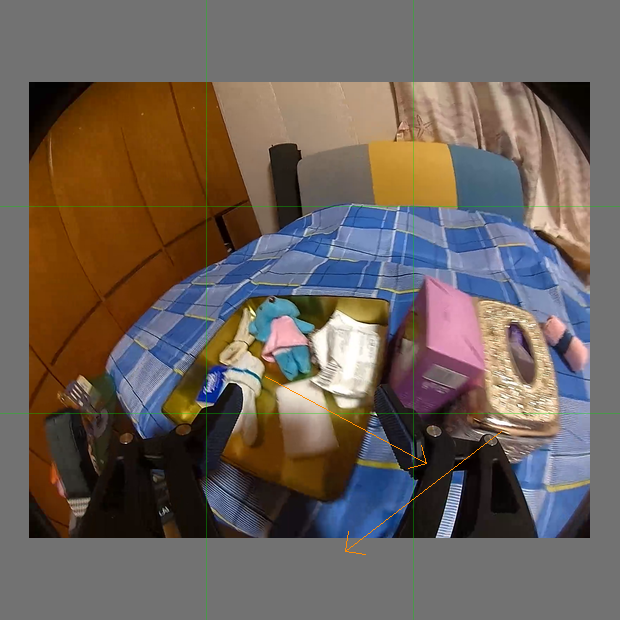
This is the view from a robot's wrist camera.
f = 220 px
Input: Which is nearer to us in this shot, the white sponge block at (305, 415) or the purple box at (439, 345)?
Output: purple box
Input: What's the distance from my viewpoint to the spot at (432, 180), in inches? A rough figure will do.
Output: 25
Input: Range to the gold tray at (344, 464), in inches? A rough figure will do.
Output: 8
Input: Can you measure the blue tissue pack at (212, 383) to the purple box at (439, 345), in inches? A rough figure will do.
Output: 12
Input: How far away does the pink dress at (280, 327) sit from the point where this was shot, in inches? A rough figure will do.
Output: 13
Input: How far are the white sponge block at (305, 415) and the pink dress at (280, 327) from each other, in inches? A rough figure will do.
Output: 6
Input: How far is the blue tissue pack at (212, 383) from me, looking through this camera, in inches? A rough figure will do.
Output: 12
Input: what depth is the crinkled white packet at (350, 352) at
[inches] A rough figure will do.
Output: 10
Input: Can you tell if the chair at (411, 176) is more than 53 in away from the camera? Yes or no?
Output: no
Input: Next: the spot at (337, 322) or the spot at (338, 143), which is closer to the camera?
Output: spot at (337, 322)
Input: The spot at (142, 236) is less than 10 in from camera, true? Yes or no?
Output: no
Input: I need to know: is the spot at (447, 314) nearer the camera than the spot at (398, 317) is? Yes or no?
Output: yes
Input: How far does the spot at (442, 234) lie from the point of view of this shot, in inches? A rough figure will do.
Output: 23
